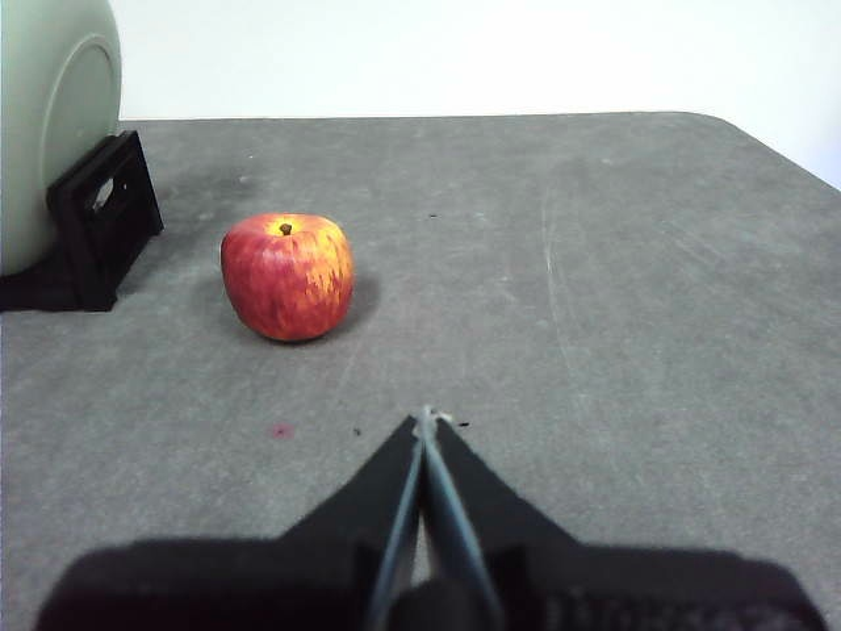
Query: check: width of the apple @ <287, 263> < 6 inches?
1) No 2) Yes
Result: 2
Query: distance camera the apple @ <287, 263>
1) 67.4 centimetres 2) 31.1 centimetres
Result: 2
